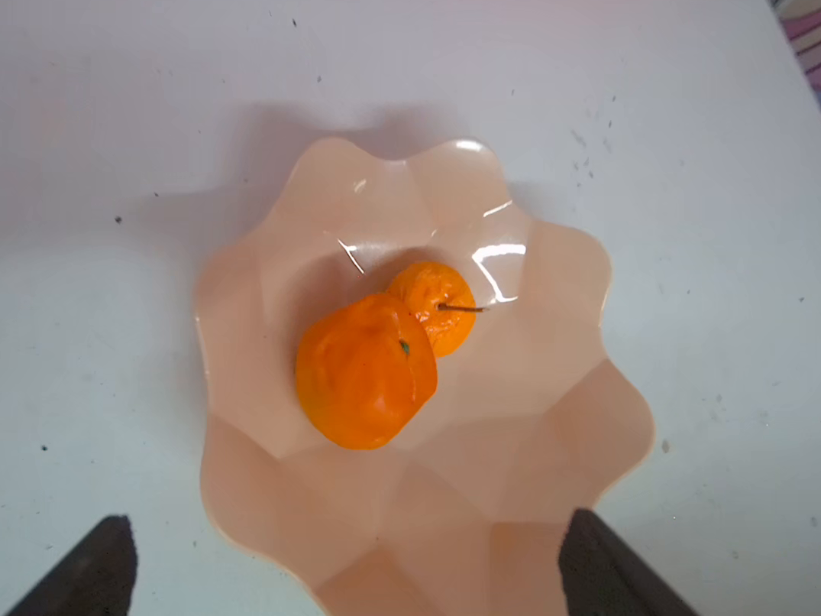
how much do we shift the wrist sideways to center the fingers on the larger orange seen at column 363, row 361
14 mm to the right
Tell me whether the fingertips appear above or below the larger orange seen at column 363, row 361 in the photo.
below
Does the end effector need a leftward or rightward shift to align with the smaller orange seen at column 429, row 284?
right
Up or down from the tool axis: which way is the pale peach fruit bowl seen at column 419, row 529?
down
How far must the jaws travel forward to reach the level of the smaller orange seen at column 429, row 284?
199 mm
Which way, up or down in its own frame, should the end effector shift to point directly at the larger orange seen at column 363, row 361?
down
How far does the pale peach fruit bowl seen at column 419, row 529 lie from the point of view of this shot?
281 mm
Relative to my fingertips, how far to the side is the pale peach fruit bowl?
47 mm to the right
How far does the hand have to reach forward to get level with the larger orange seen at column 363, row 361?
141 mm
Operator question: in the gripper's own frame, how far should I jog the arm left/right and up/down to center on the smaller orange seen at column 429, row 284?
56 mm to the right; 60 mm down
